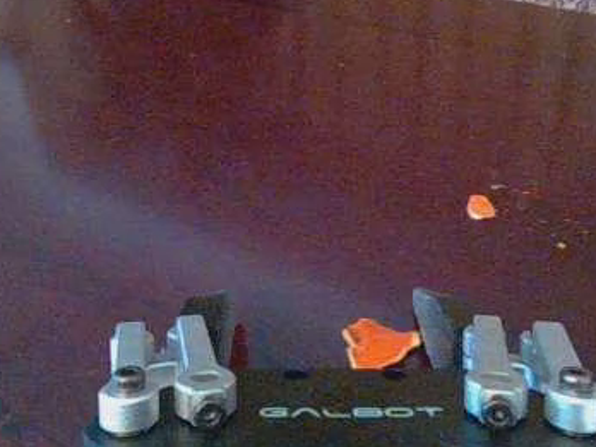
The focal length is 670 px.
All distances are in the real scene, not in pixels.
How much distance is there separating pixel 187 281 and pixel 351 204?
0.07m

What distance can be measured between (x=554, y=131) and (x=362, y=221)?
0.11 meters

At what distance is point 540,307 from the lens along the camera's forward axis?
231 millimetres

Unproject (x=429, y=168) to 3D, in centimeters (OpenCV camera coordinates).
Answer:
(5.7, -2.4, 29.3)

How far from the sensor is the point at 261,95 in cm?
35.3

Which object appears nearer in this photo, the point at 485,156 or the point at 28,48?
the point at 485,156

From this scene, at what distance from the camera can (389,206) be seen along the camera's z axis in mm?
276

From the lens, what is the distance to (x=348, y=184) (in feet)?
0.95

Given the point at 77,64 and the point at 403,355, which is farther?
the point at 77,64

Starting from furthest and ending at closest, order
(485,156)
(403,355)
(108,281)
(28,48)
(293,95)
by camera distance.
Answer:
1. (28,48)
2. (293,95)
3. (485,156)
4. (108,281)
5. (403,355)

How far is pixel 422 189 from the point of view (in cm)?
28.3

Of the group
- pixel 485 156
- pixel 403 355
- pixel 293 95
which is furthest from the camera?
pixel 293 95

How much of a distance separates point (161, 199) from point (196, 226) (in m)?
0.03

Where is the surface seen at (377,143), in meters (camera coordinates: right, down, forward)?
(0.037, -0.038, 0.312)

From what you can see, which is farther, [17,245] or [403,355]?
[17,245]

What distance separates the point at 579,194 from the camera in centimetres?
27.4

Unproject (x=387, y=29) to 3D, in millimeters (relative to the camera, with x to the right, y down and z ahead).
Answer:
(55, -120, 404)

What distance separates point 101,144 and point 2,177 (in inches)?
1.88

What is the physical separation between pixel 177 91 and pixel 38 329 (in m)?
0.17

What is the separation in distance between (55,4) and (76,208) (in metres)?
0.26

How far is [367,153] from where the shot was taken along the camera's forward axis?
306mm

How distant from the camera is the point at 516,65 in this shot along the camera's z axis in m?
0.36

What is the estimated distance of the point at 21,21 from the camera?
0.46 m
